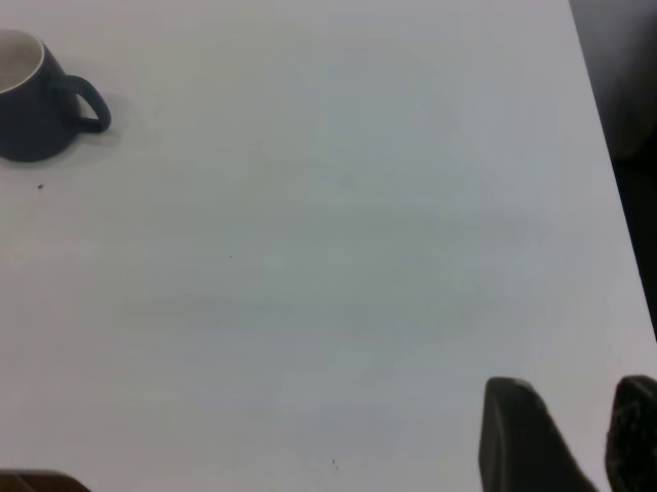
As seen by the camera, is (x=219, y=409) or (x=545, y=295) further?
(x=545, y=295)

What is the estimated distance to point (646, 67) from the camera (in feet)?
3.395

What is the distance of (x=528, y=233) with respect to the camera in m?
0.548

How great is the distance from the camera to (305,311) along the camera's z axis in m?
0.510

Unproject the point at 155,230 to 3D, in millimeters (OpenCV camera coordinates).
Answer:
(-146, -18, 545)

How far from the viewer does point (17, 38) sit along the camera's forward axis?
53.0 cm

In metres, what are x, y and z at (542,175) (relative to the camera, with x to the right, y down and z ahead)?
(0.202, -0.070, 0.578)

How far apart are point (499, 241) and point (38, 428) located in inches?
15.58

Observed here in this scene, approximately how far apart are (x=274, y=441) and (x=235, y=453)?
2.9 cm

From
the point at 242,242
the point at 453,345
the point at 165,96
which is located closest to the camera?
the point at 453,345

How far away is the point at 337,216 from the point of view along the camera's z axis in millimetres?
554

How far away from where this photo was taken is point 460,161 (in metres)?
0.586

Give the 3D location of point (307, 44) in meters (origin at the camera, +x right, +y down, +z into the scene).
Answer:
(-0.016, -0.217, 0.657)

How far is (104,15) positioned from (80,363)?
1.281 feet

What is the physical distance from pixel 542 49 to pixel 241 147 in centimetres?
33.2

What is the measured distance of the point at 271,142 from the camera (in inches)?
23.37

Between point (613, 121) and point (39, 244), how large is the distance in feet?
3.299

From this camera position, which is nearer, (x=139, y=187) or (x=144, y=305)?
(x=144, y=305)

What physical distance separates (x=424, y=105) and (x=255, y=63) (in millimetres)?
178

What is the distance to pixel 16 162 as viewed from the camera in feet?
1.895

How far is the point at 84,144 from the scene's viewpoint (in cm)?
58.9

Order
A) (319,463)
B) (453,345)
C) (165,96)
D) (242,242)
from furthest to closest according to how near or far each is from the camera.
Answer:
1. (165,96)
2. (242,242)
3. (453,345)
4. (319,463)

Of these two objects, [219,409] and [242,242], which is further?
[242,242]
